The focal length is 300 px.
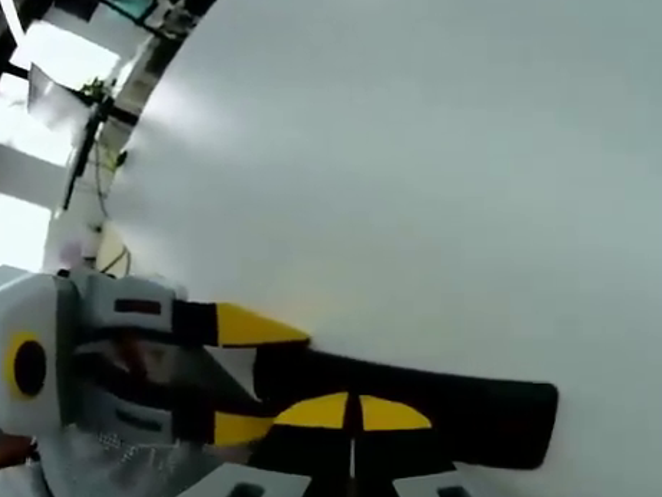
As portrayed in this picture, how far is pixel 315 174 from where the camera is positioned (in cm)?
18.6

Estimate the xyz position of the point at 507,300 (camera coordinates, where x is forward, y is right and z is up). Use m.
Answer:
(0.109, 0.073, -0.022)

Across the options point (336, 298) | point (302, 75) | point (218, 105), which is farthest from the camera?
point (218, 105)

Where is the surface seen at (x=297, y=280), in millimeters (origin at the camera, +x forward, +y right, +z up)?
(174, -19, -19)

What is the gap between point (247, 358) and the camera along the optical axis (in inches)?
7.07

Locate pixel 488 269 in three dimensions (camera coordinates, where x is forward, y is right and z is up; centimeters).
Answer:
(11.7, 6.7, -0.9)

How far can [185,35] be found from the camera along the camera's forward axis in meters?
1.51

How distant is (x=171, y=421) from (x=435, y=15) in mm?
296

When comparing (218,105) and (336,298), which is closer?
(336,298)

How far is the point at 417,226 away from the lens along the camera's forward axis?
140 mm

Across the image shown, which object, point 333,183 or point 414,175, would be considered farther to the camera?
point 333,183

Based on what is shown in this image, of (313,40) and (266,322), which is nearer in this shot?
(266,322)

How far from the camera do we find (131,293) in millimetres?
120

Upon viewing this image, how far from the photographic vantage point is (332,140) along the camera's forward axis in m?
0.18

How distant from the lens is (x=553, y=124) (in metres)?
0.11

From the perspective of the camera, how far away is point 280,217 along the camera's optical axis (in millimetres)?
194

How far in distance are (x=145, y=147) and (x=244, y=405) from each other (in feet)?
1.62

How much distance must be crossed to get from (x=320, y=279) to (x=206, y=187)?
0.541 feet

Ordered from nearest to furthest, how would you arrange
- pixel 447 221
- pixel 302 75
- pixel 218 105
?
pixel 447 221
pixel 302 75
pixel 218 105

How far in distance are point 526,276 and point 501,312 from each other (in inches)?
0.72

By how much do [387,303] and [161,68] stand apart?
7.370 ft

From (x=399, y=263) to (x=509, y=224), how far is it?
54 mm

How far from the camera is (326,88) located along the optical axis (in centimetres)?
20.1
